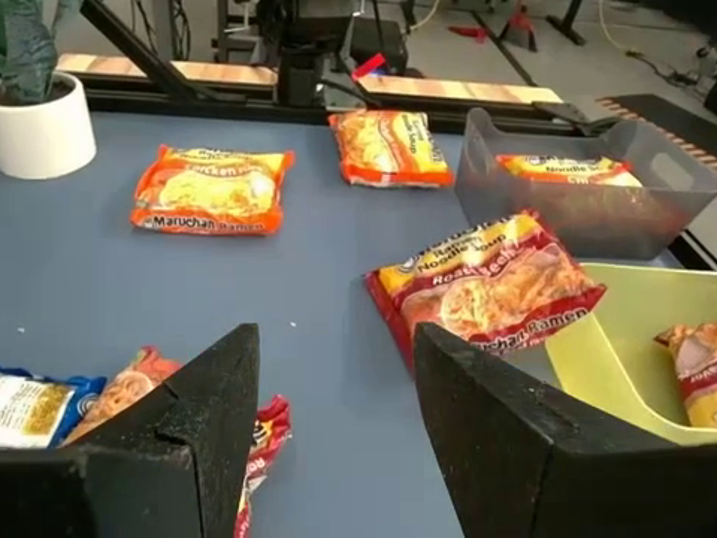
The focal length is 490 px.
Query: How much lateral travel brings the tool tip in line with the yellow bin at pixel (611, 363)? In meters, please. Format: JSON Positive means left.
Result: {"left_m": -0.159}
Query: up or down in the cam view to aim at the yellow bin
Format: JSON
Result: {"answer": "down"}
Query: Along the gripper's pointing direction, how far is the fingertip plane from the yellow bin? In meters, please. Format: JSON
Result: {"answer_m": 0.138}
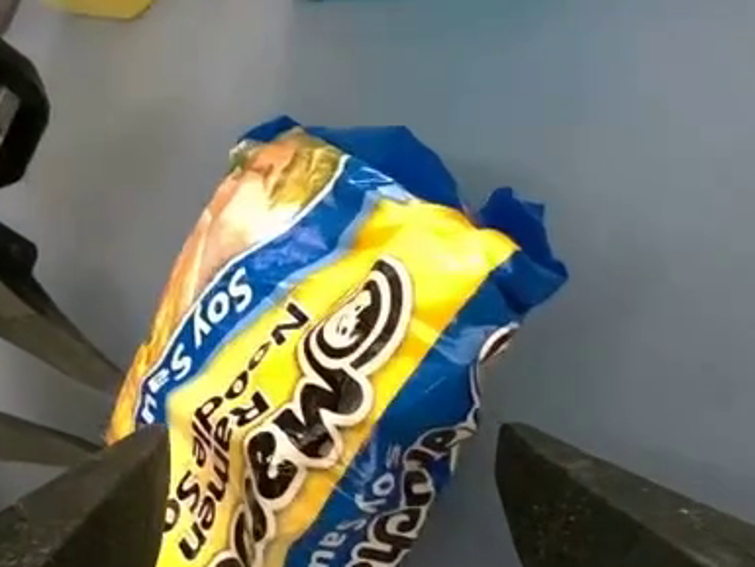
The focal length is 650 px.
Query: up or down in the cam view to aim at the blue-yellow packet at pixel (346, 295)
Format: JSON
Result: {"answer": "up"}
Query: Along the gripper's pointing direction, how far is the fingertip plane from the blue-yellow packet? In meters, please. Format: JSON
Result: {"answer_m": 0.013}
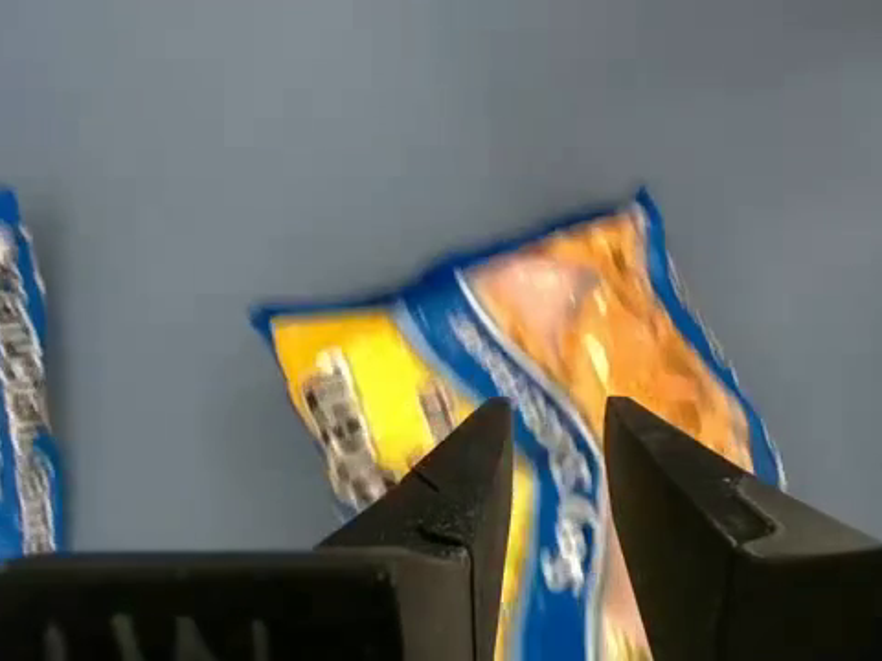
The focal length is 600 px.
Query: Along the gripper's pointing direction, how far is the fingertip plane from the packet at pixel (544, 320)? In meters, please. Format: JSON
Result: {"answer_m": 0.045}
